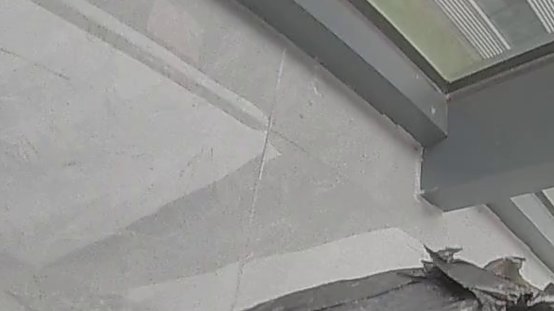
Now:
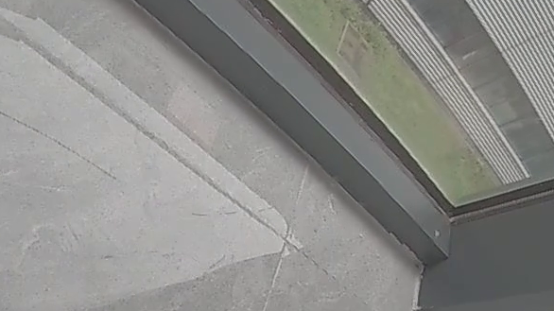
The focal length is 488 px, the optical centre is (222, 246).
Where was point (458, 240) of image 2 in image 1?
[456, 117]
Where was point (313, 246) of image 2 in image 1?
[300, 133]
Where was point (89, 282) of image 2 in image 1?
[53, 193]
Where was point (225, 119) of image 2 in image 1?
[186, 6]
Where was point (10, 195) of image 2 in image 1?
out of view
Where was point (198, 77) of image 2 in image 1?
out of view
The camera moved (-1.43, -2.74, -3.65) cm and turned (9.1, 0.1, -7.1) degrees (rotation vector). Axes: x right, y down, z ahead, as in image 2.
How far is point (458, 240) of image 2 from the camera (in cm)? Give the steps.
Same point in image 1: (456, 117)
Lens distortion: too large to triangulate
Depth by eye: about 65.7 cm
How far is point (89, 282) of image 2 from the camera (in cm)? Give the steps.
Same point in image 1: (53, 193)
Lens distortion: too large to triangulate
Depth by eye: about 38.1 cm
